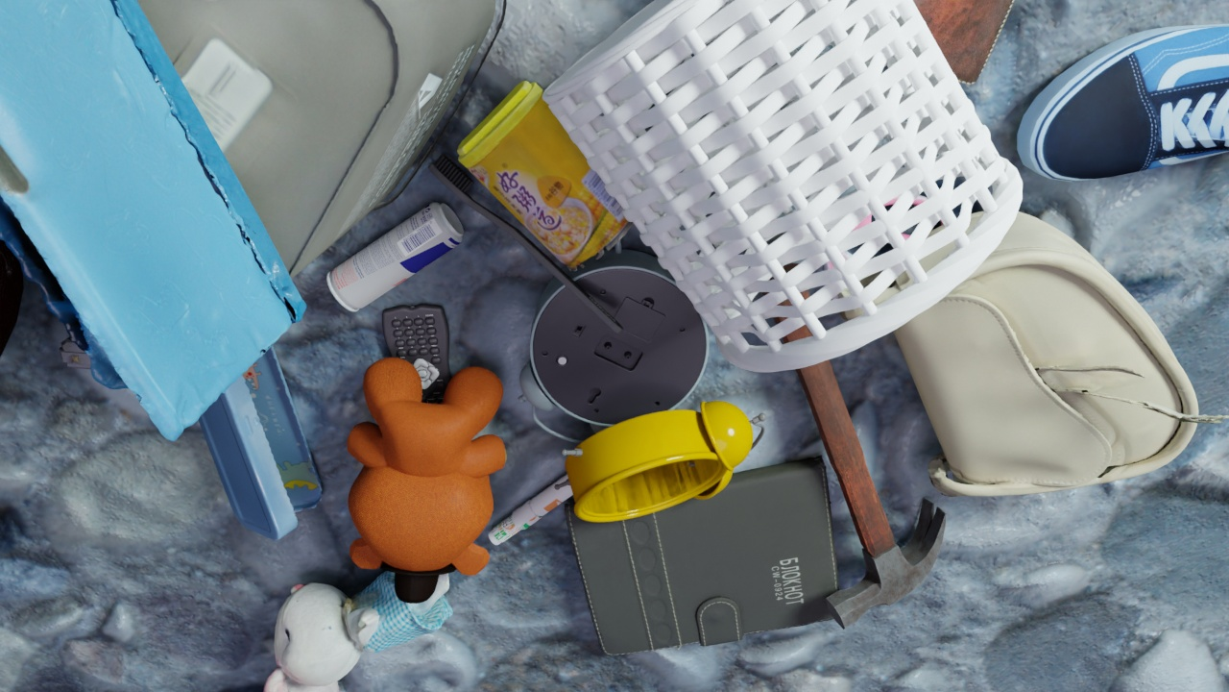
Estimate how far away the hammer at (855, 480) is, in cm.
66.2
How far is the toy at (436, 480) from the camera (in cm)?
62.9
